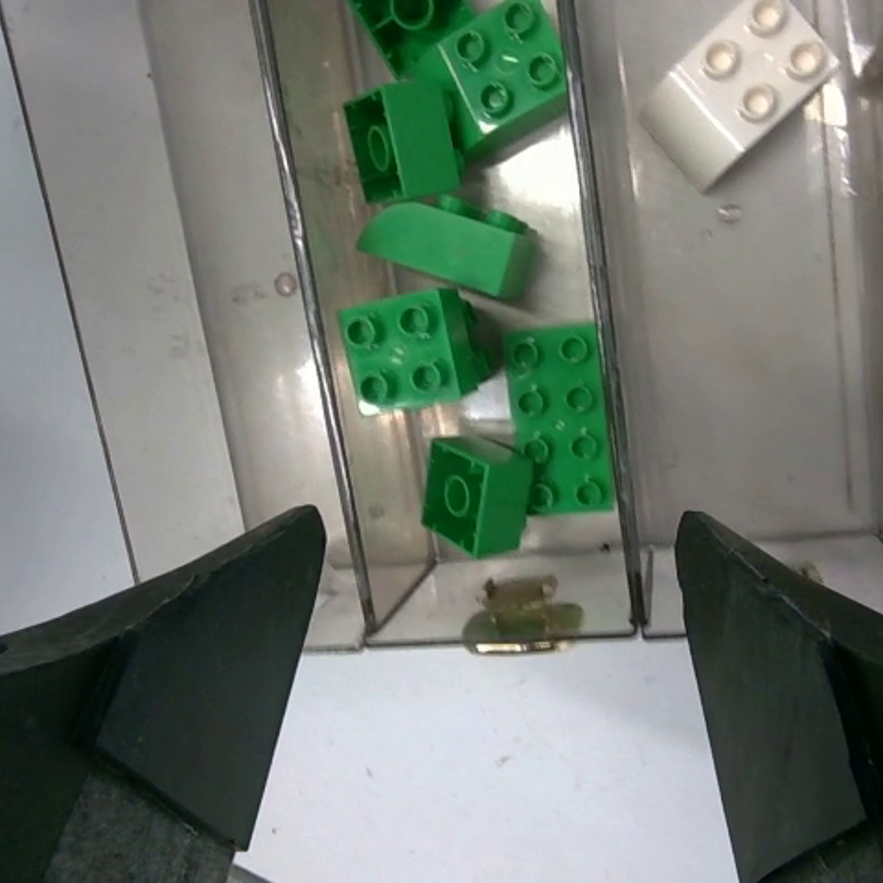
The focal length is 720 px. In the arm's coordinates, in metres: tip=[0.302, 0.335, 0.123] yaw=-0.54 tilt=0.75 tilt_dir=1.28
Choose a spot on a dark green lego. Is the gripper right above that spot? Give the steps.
Dark green lego: at (416, 357)
Spot straight below the gripper: (572, 450)
Offset right in the image: about -0.037 m
Offset up in the image: about 0.031 m
Image right, in the arm's axes = (cos(yaw), sin(yaw)) = (cos(-0.54), sin(-0.54)) = (0.858, -0.514)
Image up, in the arm's axes = (-sin(yaw), cos(yaw)) = (0.514, 0.858)
Move = offset right * image right + offset up * image up = -0.037 * (0.858, -0.514) + 0.031 * (0.514, 0.858) = (-0.016, 0.046) m
Goal = tip + move = (0.302, 0.335) + (-0.016, 0.046) = (0.286, 0.381) m
Length of the move = sqrt((-0.016)^2 + 0.046^2) = 0.049 m
Lined up (within 0.02 m)? 0.049 >= 0.02, so no
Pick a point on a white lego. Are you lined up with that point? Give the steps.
White lego: at (762, 59)
Spot straight below the gripper: (572, 450)
Offset right in the image: about 0.054 m
Offset up in the image: about 0.114 m
Image right, in the arm's axes = (cos(yaw), sin(yaw)) = (cos(-0.54), sin(-0.54)) = (0.858, -0.514)
Image up, in the arm's axes = (-sin(yaw), cos(yaw)) = (0.514, 0.858)
Move = offset right * image right + offset up * image up = 0.054 * (0.858, -0.514) + 0.114 * (0.514, 0.858) = (0.105, 0.070) m
Goal = tip + move = (0.302, 0.335) + (0.105, 0.070) = (0.407, 0.405) m
Length of the move = sqrt(0.105^2 + 0.070^2) = 0.126 m
Lined up (within 0.02 m)? 0.126 >= 0.02, so no
